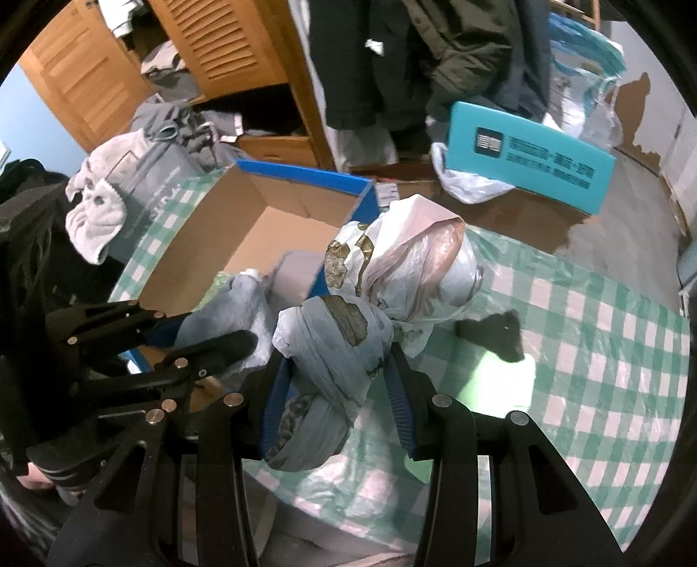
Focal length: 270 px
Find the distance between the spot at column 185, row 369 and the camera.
It's roughly 10.8 cm from the lens.
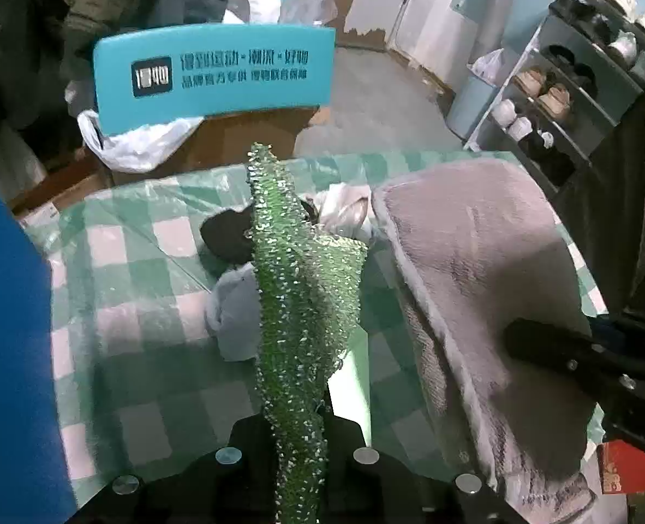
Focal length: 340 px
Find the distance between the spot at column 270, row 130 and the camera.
It's roughly 52.2 cm from the lens.
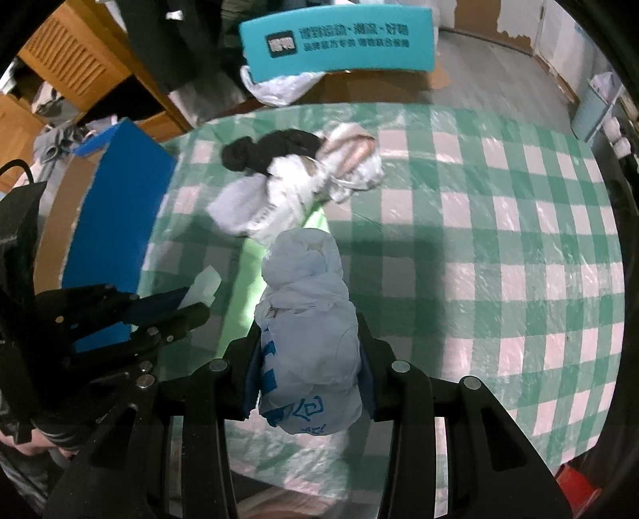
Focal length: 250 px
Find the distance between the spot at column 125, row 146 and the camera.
It's roughly 20.3 cm from the lens.
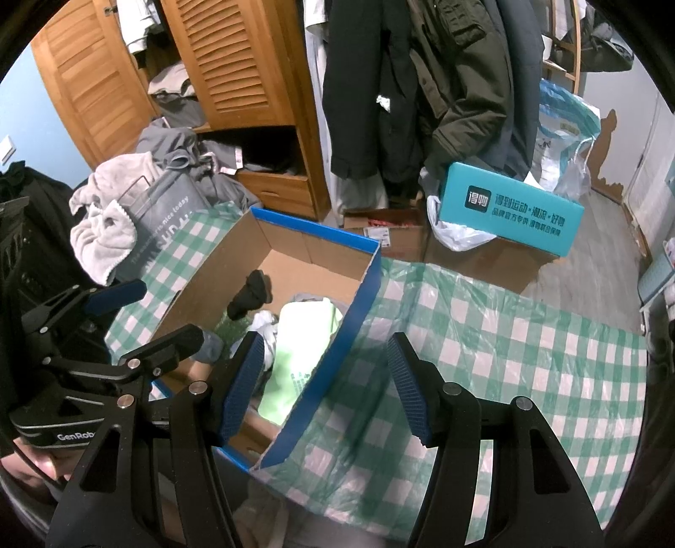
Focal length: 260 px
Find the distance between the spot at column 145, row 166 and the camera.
It's roughly 60.4 cm from the lens.
